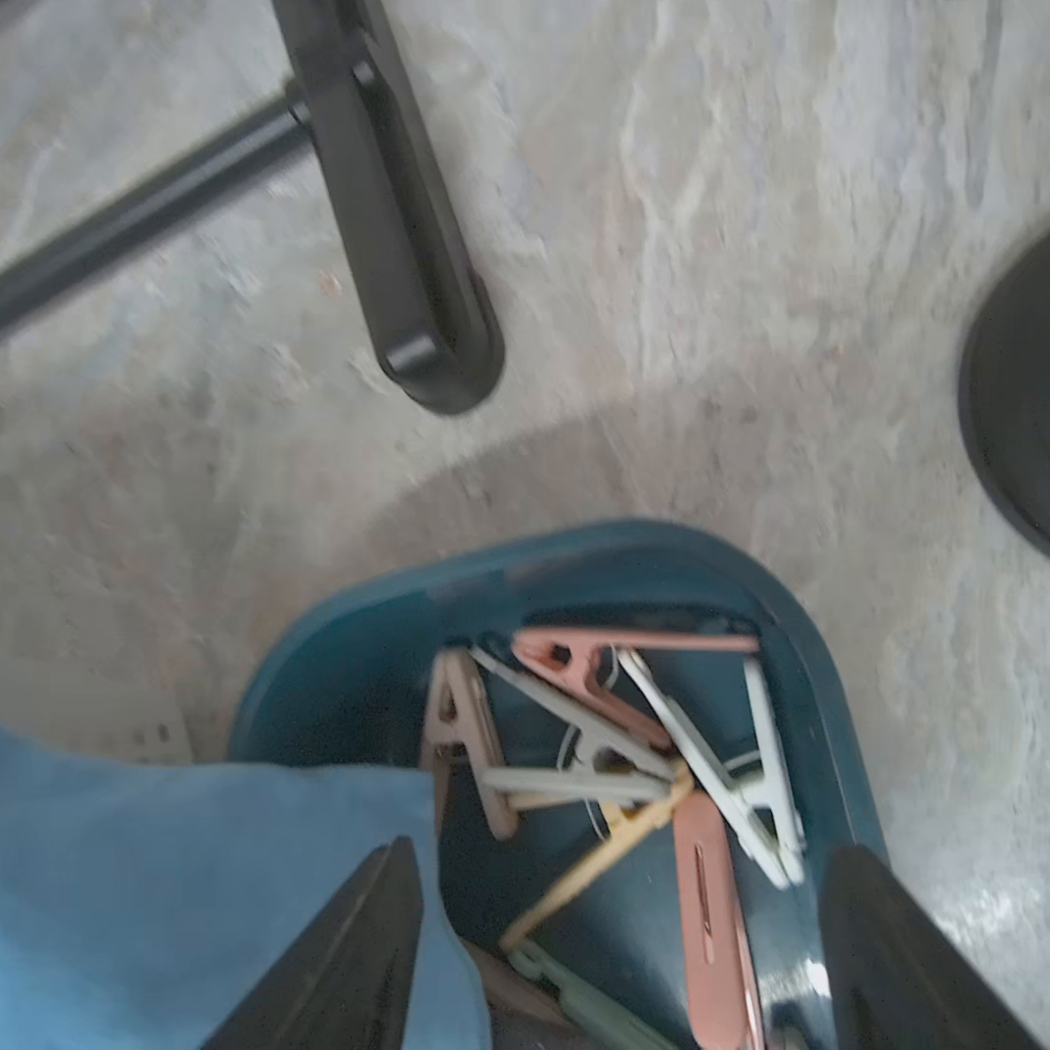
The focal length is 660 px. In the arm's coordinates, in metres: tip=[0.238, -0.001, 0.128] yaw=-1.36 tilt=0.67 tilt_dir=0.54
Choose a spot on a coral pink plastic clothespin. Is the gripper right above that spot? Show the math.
Coral pink plastic clothespin: pixel (537, 640)
Where the gripper would land: (713, 735)
Error right in the picture ≈ -0.056 m
Error up in the picture ≈ 0.027 m
Picture right, in the arm's axes = (cos(yaw), sin(yaw)) = (cos(-1.36), sin(-1.36)) = (0.209, -0.978)
Picture up, in the arm's axes = (-sin(yaw), cos(yaw)) = (0.978, 0.209)
Move = error right × picture right + error up × picture up = -0.056 × (0.209, -0.978) + 0.027 × (0.978, 0.209) = (0.015, 0.060) m
Target = tip + move = (0.238, -0.001) + (0.015, 0.060) = (0.253, 0.059) m
Length of the move = √(0.015² + 0.060²) = 0.062 m
Lined up (within 0.02 m)? 0.062 ≥ 0.02, so no
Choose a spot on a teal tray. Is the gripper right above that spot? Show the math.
Teal tray: pixel (335, 697)
Where the gripper would land: (713, 735)
Error right in the picture ≈ -0.110 m
Error up in the picture ≈ 0.011 m
Picture right, in the arm's axes = (cos(yaw), sin(yaw)) = (cos(-1.36), sin(-1.36)) = (0.209, -0.978)
Picture up, in the arm's axes = (-sin(yaw), cos(yaw)) = (0.978, 0.209)
Move = error right × picture right + error up × picture up = -0.110 × (0.209, -0.978) + 0.011 × (0.978, 0.209) = (-0.012, 0.110) m
Target = tip + move = (0.238, -0.001) + (-0.012, 0.110) = (0.226, 0.109) m
Length of the move = √((-0.012)² + 0.110²) = 0.111 m
Lined up (within 0.02 m)? 0.111 ≥ 0.02, so no
